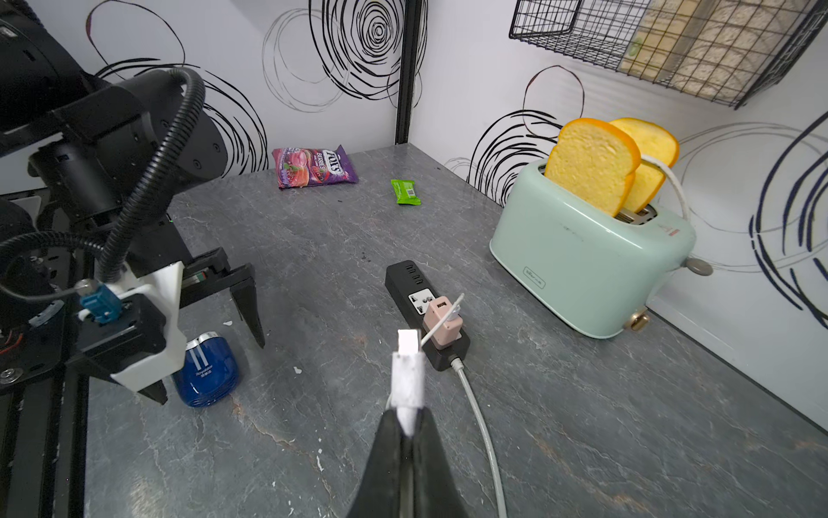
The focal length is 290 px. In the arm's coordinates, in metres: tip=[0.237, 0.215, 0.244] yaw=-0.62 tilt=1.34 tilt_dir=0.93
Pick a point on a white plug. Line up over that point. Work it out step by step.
White plug: at (408, 372)
Going straight down, the gripper lands at: (407, 423)
Error right in the image ≈ -0.002 m
Error up in the image ≈ 0.008 m
Image right, in the arm's axes = (cos(yaw), sin(yaw)) = (cos(-0.62), sin(-0.62)) = (0.814, -0.581)
Image up, in the arm's axes = (-sin(yaw), cos(yaw)) = (0.581, 0.814)
Move = error right × image right + error up × image up = -0.002 × (0.814, -0.581) + 0.008 × (0.581, 0.814) = (0.003, 0.008) m
Goal = tip + move = (0.237, 0.215) + (0.003, 0.008) = (0.240, 0.223) m
Distance to move = √(0.003² + 0.008²) = 0.009 m
Lined up before moving (within 0.02 m)? 0.009 < 0.02, so yes
